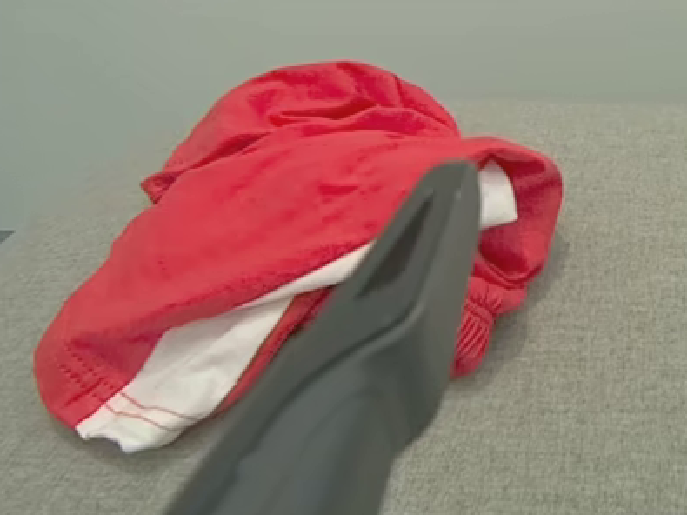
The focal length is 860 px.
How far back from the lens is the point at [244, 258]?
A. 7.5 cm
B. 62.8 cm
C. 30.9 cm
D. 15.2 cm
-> C
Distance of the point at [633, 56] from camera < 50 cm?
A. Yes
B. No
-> B
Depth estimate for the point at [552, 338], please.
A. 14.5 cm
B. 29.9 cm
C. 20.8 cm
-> B
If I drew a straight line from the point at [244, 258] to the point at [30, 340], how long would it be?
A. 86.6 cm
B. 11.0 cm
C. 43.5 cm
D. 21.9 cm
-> B
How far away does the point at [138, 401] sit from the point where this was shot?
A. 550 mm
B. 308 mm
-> B
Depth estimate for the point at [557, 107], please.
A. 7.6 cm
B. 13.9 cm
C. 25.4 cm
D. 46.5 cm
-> D
